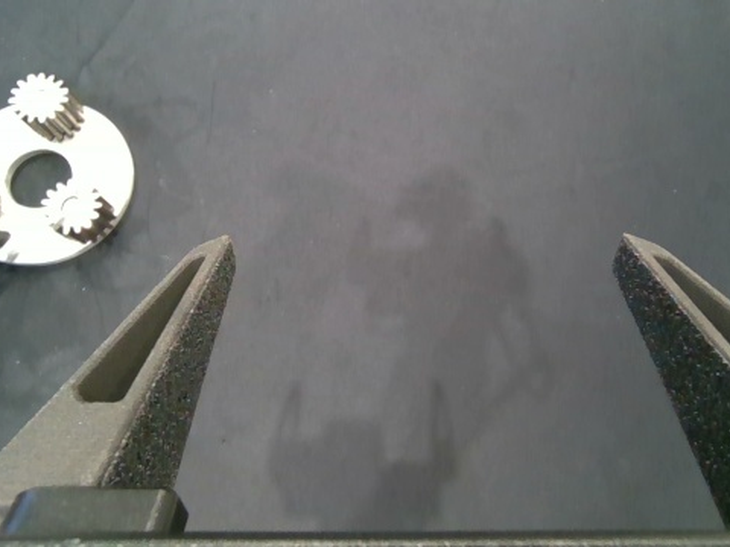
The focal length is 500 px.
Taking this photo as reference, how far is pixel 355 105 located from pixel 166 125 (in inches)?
6.26

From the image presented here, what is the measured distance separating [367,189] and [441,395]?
176 mm

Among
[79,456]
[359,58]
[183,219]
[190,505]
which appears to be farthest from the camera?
[359,58]

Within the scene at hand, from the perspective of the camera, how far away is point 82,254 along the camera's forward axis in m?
0.39

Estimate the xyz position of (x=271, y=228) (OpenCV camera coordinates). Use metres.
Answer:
(-0.074, -0.036, 0.397)

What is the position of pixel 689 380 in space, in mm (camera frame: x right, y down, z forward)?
(63, 21, 93)

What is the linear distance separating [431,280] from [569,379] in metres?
0.13

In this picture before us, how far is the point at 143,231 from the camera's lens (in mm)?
392

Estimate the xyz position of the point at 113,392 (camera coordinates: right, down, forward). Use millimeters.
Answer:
(-42, 20, 84)

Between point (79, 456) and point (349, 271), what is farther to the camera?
point (349, 271)

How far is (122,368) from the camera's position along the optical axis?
0.09m

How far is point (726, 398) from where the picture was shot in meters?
0.08

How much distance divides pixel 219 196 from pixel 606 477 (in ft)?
1.21

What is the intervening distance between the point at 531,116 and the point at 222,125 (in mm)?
268

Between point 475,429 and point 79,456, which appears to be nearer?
point 79,456

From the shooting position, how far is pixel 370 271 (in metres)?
0.39

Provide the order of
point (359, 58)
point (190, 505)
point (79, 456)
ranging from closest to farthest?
point (79, 456), point (190, 505), point (359, 58)

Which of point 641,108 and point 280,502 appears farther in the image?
point 641,108

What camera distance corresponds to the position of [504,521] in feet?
1.15

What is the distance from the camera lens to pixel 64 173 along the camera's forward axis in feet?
1.32

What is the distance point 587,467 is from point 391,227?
0.24 meters

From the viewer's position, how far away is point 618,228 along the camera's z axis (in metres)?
0.41

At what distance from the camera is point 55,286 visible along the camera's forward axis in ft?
1.24
